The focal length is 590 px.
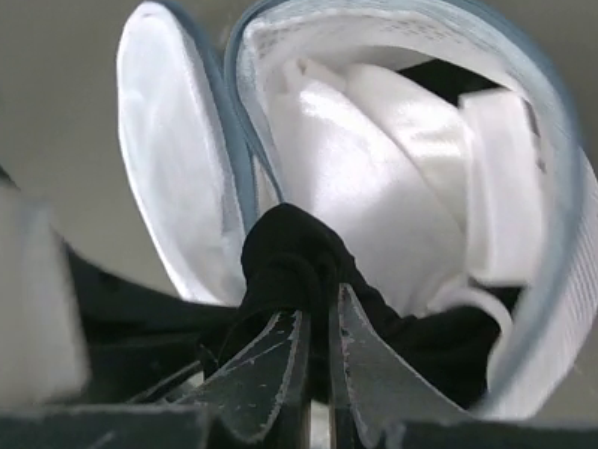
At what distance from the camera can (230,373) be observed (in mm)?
90

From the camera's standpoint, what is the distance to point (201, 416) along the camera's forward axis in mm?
35

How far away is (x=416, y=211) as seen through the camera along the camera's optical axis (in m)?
0.206

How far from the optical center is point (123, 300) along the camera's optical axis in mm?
180

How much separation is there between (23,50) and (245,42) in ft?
0.723

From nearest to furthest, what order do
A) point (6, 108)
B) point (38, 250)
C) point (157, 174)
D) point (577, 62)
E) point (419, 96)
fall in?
point (38, 250), point (419, 96), point (157, 174), point (577, 62), point (6, 108)

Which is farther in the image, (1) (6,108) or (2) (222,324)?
(1) (6,108)

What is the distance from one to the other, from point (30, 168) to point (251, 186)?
0.753 feet

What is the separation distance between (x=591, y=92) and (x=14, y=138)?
1.113ft

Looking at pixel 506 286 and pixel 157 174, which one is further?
pixel 157 174

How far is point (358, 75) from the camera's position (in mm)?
217

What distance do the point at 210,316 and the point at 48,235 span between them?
116 millimetres

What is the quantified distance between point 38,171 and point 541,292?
320mm

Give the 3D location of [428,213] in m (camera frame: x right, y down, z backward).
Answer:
(0.046, -0.004, -0.205)

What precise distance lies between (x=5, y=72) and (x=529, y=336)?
1.144 ft

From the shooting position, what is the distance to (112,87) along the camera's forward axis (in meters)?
0.350

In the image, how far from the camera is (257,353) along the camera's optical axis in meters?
0.098

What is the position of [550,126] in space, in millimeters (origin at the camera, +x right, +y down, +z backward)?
(85, -33, -191)

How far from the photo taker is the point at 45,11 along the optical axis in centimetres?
35.6

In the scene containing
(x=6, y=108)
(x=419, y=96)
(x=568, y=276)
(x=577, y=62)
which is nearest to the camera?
(x=568, y=276)

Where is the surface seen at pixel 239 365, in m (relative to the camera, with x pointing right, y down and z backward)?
(-0.009, 0.022, -0.093)

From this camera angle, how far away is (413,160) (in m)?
0.209
